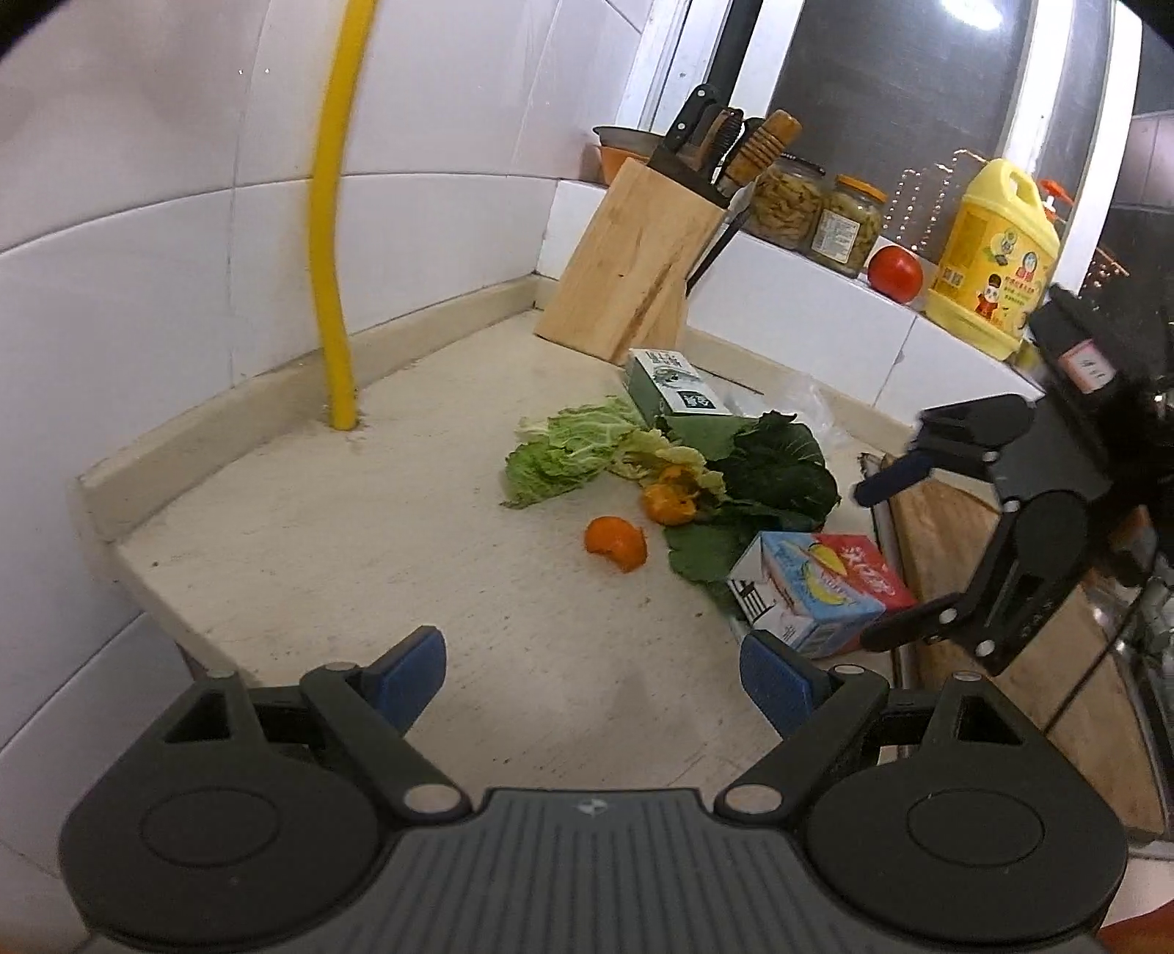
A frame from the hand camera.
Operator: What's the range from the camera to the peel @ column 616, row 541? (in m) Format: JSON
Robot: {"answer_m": 0.310}
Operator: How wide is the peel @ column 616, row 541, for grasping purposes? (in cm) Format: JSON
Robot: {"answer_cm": 2.6}
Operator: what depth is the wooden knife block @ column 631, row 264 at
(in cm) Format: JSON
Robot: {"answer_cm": 49.9}
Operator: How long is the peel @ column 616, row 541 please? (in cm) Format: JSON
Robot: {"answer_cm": 3.9}
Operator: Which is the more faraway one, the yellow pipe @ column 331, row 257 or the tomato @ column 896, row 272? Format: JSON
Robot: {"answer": "tomato"}
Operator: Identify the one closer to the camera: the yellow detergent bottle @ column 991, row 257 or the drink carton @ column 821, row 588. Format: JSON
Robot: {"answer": "drink carton"}
